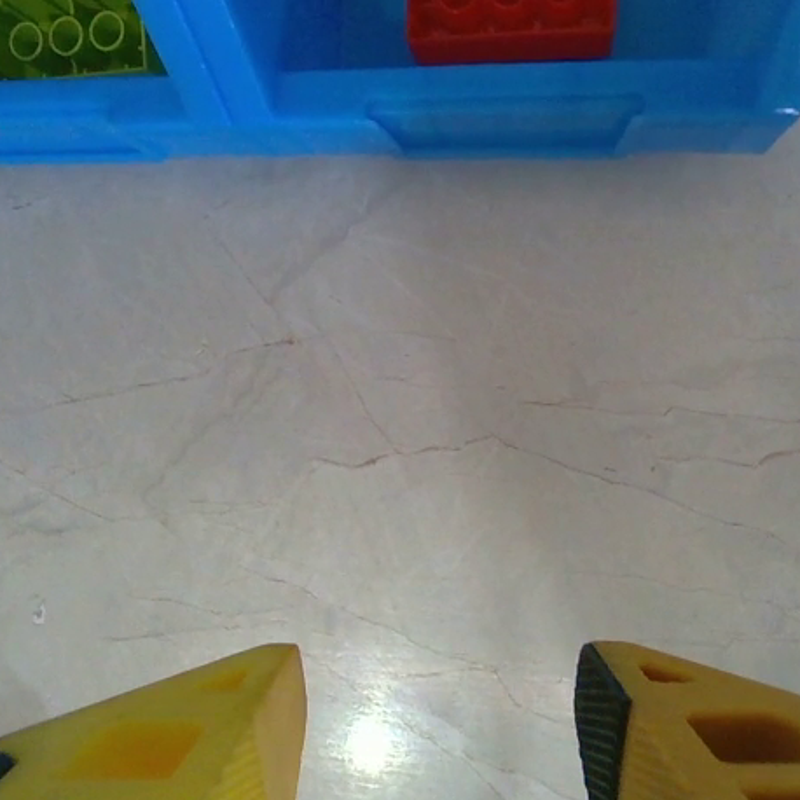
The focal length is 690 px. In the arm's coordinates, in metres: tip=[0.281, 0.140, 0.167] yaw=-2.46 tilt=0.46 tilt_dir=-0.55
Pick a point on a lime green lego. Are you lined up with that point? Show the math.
Lime green lego: at (37, 39)
Spot straight below the gripper: (508, 506)
Error right in the picture ≈ -0.167 m
Error up in the picture ≈ 0.172 m
Picture right, in the arm's axes = (cos(yaw), sin(yaw)) = (cos(-2.46), sin(-2.46)) = (-0.777, -0.630)
Picture up, in the arm's axes = (-sin(yaw), cos(yaw)) = (0.630, -0.777)
Move = error right × picture right + error up × picture up = -0.167 × (-0.777, -0.630) + 0.172 × (0.630, -0.777) = (0.238, -0.028) m
New position = tip + move = (0.281, 0.140) + (0.238, -0.028) = (0.519, 0.112) m
Length of the move = √(0.238² + (-0.028)²) = 0.240 m
Lined up (within 0.02 m)? 0.240 ≥ 0.02, so no
